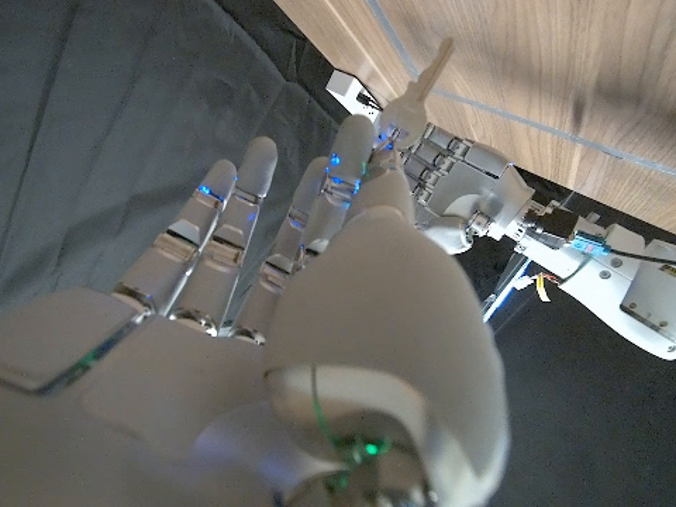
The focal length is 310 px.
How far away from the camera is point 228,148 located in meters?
0.732

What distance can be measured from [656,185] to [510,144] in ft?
0.639

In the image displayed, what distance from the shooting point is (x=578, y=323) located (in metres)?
1.520

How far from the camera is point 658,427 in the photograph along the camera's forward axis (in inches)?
53.72

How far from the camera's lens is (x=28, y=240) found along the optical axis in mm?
511

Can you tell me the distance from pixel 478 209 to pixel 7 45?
64.9 cm

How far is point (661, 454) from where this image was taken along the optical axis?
135.0cm

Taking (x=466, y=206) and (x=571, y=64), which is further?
(x=466, y=206)

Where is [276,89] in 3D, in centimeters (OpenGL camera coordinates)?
(-15.1, 36.2, -74.3)

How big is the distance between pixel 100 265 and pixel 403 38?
71.1 cm

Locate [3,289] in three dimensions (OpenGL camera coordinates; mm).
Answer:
(-636, -63, -518)

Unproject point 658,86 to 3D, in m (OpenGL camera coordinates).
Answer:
(0.257, 0.125, -0.292)

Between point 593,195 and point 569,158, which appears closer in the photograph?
point 569,158

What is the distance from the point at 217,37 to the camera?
584 mm

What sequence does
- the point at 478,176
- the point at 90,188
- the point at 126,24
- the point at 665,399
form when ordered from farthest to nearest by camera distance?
the point at 665,399 > the point at 90,188 > the point at 126,24 > the point at 478,176

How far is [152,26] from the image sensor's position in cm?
49.7

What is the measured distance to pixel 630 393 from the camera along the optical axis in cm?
141.0

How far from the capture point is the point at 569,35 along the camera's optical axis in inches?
11.44

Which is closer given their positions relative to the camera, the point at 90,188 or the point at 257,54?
the point at 90,188

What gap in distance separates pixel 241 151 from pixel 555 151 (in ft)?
2.049

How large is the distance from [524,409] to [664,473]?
1.464 feet

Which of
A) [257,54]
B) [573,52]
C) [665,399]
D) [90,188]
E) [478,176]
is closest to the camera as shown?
[573,52]

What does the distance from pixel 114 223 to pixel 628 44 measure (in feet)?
2.569
